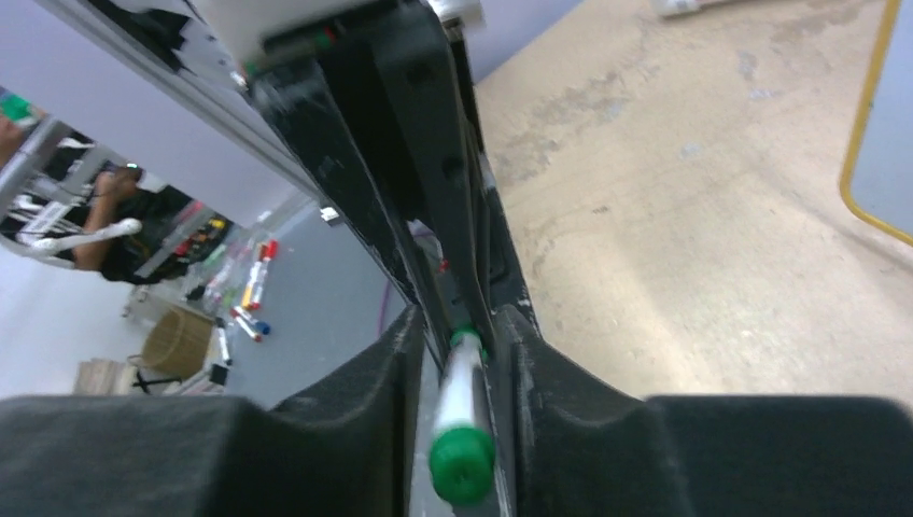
The bright green plastic cap at x=461, y=457 is located 7.8 cm from the end effector's fingertips.
